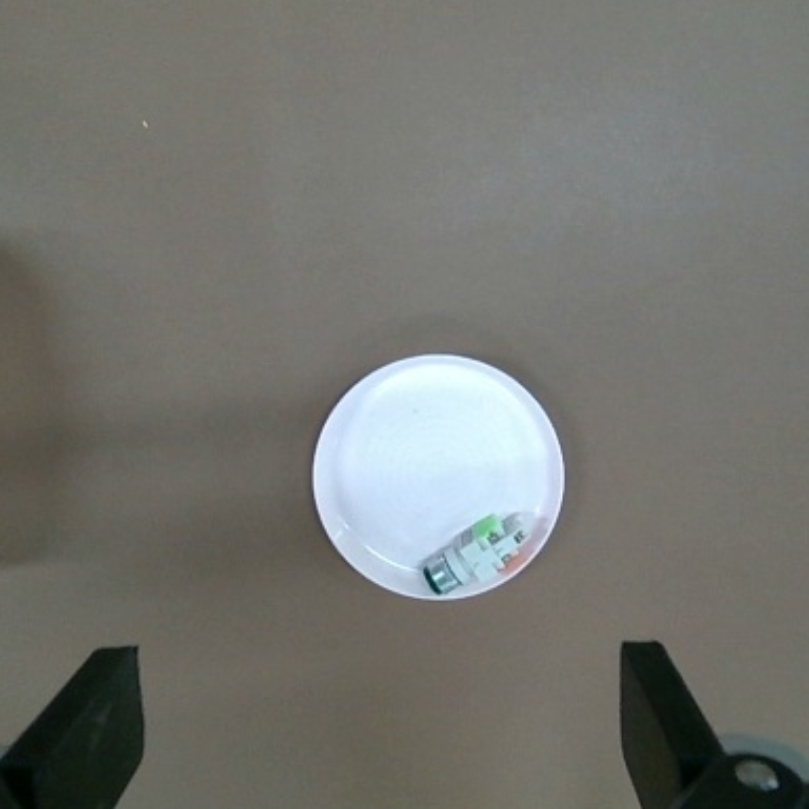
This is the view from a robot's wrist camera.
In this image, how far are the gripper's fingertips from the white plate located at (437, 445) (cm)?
44.9
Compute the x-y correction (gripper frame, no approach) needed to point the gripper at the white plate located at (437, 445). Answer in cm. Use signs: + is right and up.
(1.7, -5.3)
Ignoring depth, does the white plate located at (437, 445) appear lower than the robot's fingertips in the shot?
no
